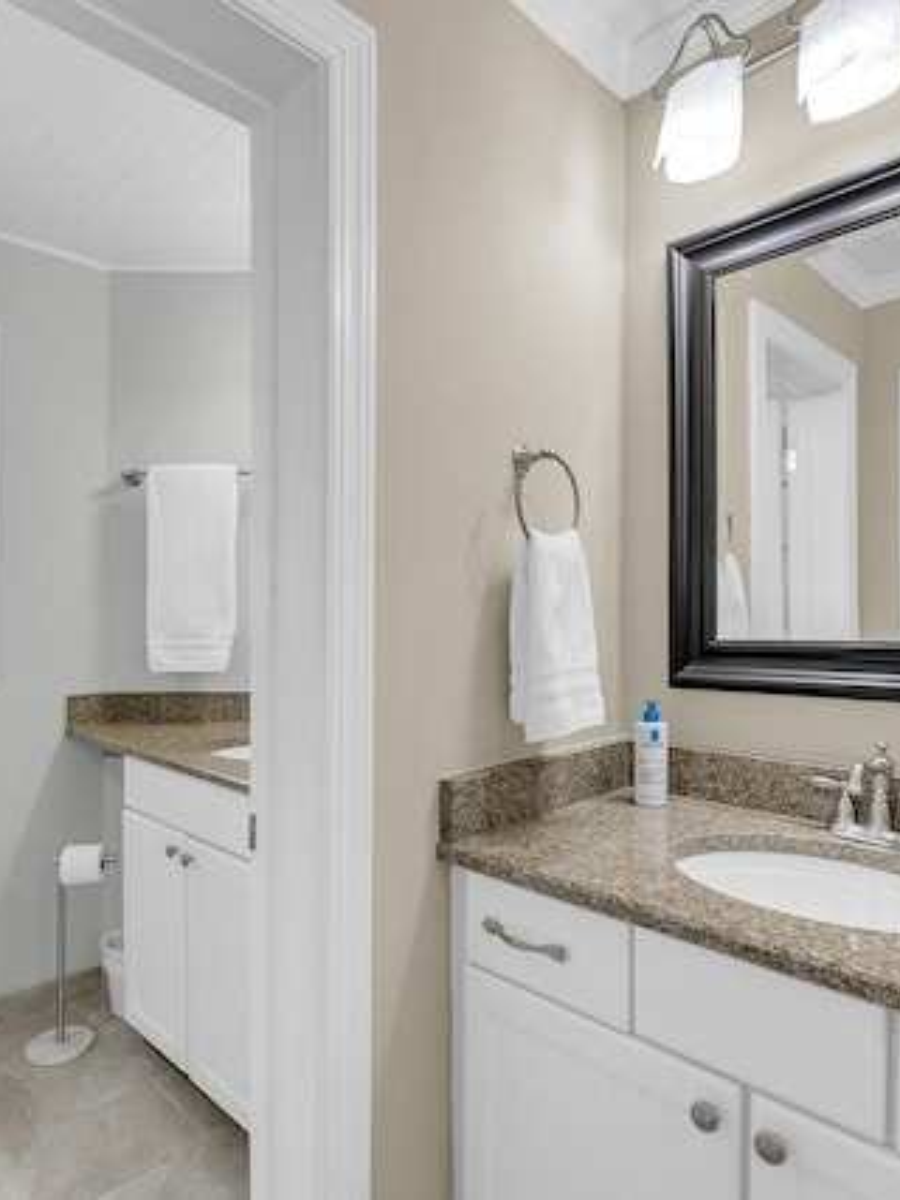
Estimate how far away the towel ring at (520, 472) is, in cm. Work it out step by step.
Edge pixels: (524, 445), (524, 535)
Real span ~ 16.5 cm
Span in the image = 535 - 445 = 90 px
Focal length ~ 790 px
Depth = focal length * real span / span in the image = 790 * 16.5 / 90 = 144.8 cm
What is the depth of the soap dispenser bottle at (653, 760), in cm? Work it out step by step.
Edge pixels: (653, 698), (650, 807)
Real span ~ 21.1 cm
Span in the image = sqrt((653 - 650)**2 + (807 - 698)**2) = 109 px
Depth = focal length * real span / span in the image = 790 * 21.1 / 109 = 152.9 cm
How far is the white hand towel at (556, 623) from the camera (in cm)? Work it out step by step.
Edge pixels: (536, 530), (559, 740)
Real span ~ 36.8 cm
Span in the image = sqrt((559 - 536)**2 + (740 - 530)**2) = 211 px
Depth = focal length * real span / span in the image = 790 * 36.8 / 211 = 137.8 cm
